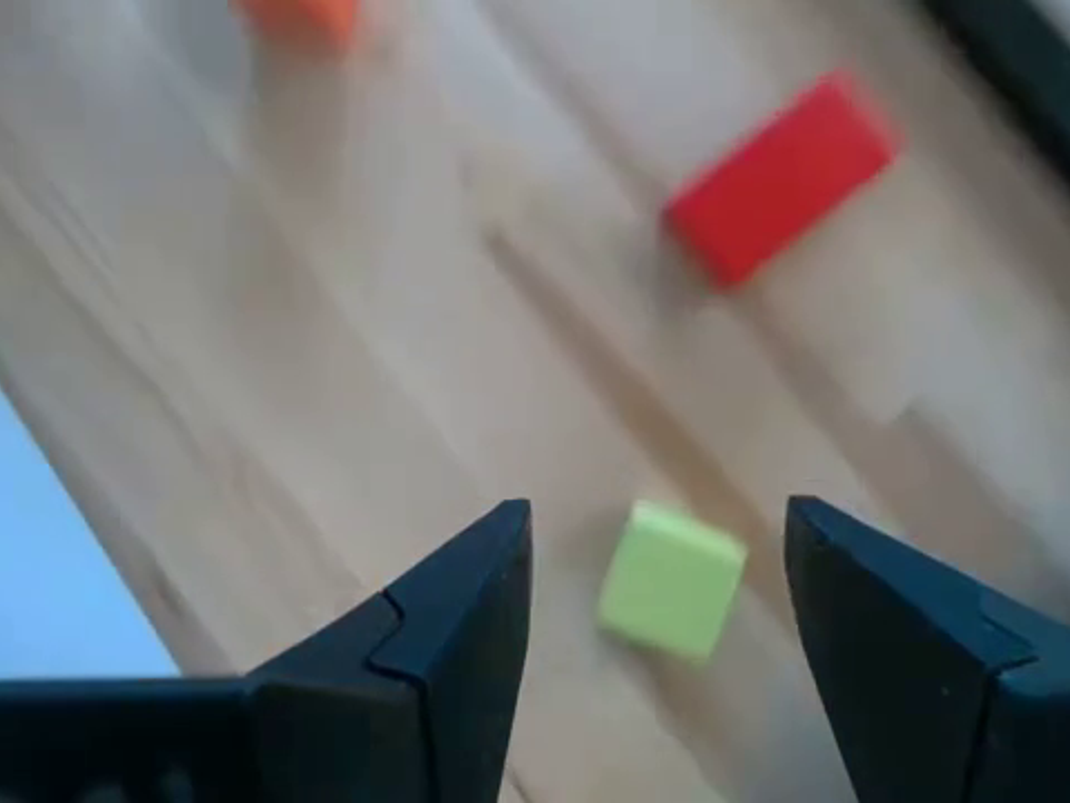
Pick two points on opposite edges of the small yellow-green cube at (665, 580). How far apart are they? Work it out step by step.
Real size ≈ 3.3 cm
Endpoints: (611, 560), (732, 606)
Size in pixels = √((732 - 611)² + (606 - 560)²) = 129 px
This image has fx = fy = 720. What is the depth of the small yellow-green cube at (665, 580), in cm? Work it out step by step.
Depth = focal length · real size / size in pixels = 720 · 3.3 / 129 = 18.4 cm
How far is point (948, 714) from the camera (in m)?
0.06
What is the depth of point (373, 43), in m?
0.22
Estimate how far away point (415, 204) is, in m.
0.22
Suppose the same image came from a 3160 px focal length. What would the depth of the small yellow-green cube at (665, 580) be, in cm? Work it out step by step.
Depth = focal length · real size / size in pixels = 3160 · 3.3 / 129 = 80.8 cm
